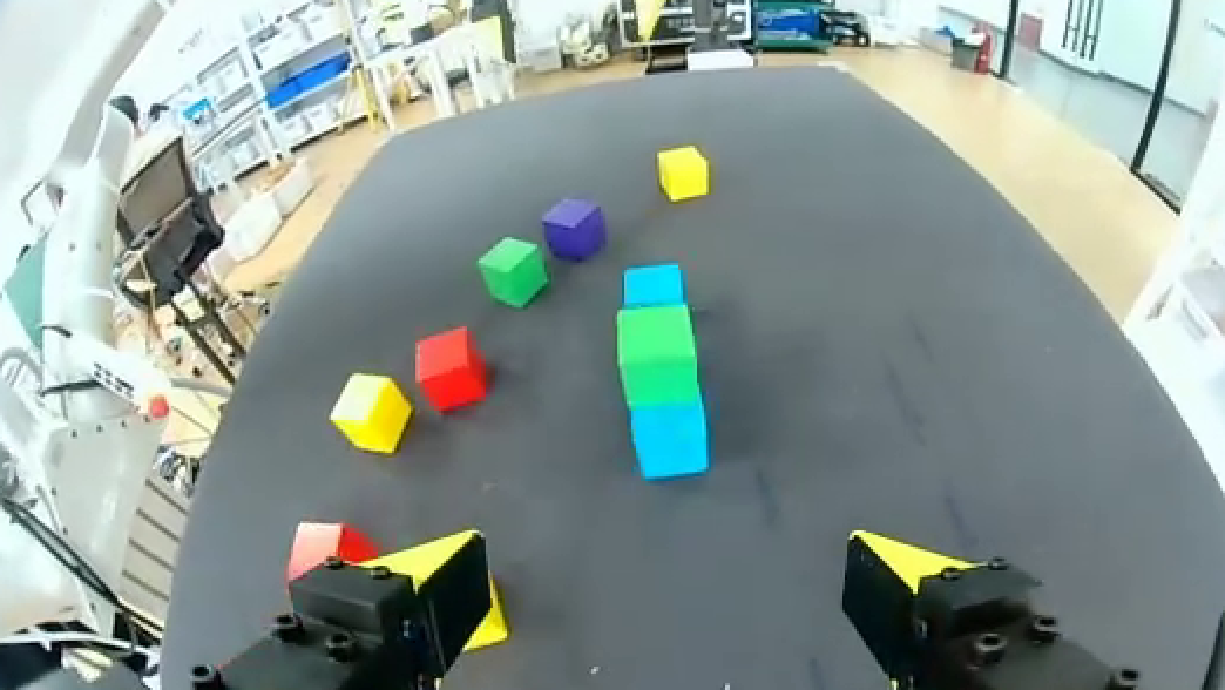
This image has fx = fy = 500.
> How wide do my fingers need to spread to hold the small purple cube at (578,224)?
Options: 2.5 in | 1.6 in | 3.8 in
1.6 in
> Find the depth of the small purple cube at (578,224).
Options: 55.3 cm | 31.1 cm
31.1 cm
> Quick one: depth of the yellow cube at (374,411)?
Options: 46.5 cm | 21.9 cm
21.9 cm
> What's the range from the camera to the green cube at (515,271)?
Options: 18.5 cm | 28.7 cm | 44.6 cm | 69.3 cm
28.7 cm
